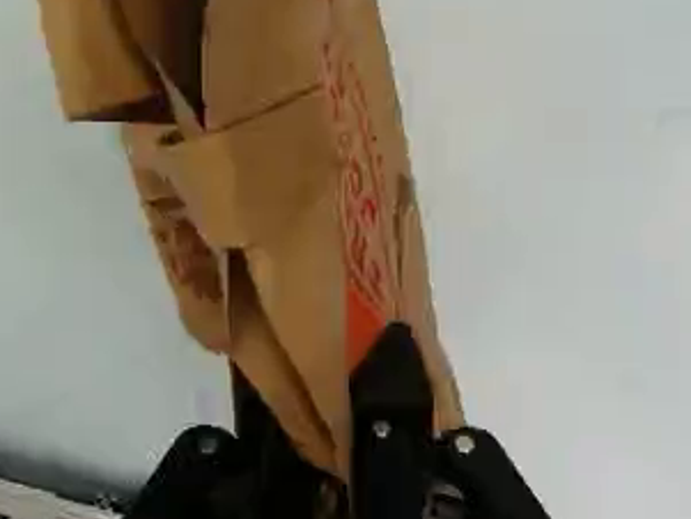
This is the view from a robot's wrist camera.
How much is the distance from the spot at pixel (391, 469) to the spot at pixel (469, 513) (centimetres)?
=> 1.9 centimetres
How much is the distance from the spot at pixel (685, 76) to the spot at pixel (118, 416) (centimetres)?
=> 64.9 centimetres
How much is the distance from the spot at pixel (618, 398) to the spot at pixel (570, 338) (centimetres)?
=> 9.7 centimetres
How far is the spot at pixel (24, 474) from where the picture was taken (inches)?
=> 24.4 inches
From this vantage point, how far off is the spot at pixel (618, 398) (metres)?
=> 0.611 metres
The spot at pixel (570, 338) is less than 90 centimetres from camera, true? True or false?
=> True
